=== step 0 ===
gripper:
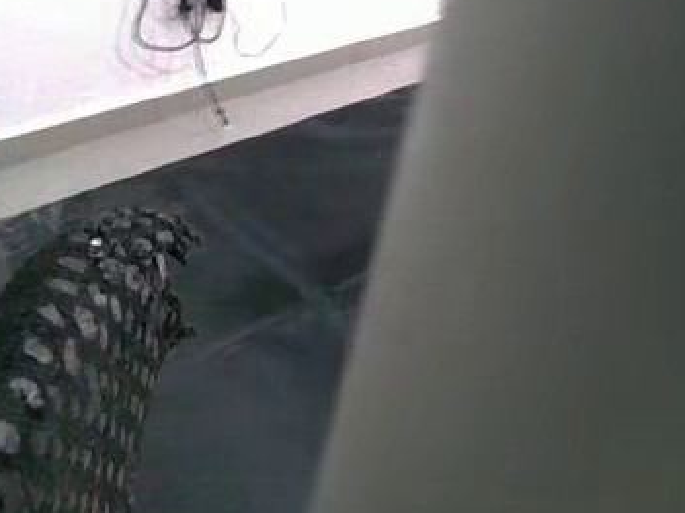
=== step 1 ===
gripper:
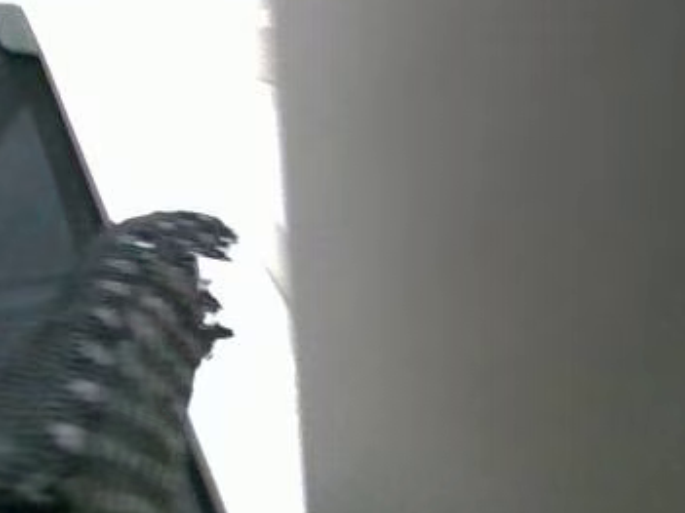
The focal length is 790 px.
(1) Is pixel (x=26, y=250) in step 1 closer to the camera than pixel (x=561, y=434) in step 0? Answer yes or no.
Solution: no
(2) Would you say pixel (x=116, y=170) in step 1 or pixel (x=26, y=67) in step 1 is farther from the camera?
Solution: pixel (x=26, y=67) in step 1
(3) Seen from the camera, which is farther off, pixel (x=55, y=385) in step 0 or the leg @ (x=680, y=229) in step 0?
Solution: pixel (x=55, y=385) in step 0
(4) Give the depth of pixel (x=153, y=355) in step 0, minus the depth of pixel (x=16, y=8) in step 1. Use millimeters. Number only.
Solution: -328
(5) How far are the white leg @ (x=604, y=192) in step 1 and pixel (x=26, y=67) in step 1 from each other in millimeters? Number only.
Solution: 445
